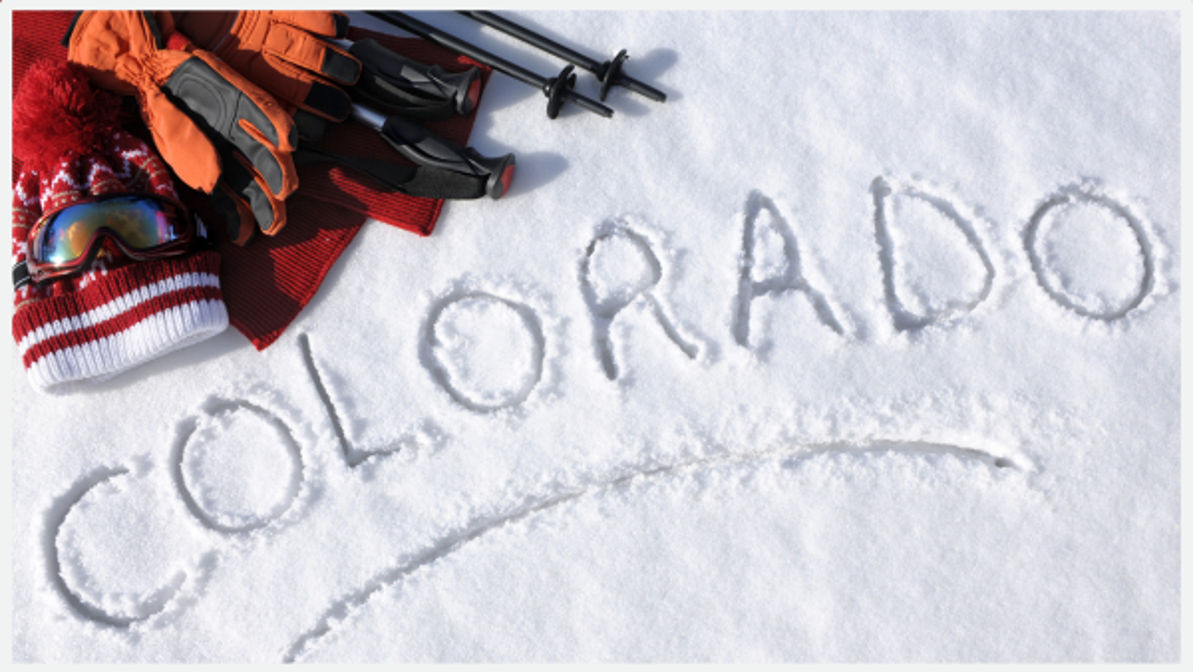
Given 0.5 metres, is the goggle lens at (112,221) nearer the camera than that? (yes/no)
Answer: no
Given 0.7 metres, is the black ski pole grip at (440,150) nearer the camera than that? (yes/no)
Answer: no
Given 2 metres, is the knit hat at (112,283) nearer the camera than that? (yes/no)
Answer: yes
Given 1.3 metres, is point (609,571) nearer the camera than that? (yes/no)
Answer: yes
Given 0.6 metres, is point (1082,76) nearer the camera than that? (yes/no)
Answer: no
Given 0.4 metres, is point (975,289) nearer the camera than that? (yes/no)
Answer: no
